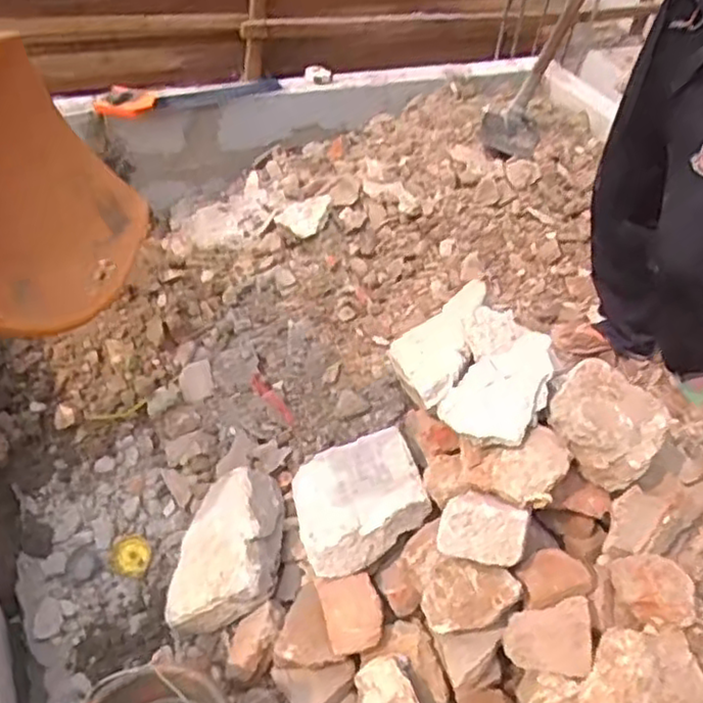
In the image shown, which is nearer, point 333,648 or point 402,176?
point 333,648

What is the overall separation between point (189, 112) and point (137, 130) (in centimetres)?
14.1

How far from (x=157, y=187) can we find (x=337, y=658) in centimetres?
134.4

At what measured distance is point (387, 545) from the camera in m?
1.040

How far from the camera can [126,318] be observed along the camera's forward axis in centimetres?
139.4

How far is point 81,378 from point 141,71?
4.122ft

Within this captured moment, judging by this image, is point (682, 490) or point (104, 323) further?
point (104, 323)

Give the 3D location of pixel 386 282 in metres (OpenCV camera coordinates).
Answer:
(0.081, -0.158, 1.644)

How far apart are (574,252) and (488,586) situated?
95.0 centimetres

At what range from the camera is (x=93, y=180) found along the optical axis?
1.167m

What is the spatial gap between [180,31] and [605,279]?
1514mm

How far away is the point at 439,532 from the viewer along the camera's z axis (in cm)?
93.7

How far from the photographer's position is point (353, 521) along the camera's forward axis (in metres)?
1.023

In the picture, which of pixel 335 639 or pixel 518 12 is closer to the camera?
pixel 335 639

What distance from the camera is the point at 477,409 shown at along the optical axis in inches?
37.78

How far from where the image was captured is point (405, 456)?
3.562ft

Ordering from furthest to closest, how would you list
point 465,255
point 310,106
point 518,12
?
point 518,12
point 310,106
point 465,255

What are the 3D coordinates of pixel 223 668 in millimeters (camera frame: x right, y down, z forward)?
(-199, 491, 1109)

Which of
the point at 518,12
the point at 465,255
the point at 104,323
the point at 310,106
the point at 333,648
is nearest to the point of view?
the point at 333,648

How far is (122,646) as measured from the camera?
1.125 meters

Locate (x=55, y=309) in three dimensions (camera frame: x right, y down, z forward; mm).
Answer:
(-437, -63, 1058)

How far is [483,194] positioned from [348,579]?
1.039 m

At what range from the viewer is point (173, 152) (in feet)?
6.164
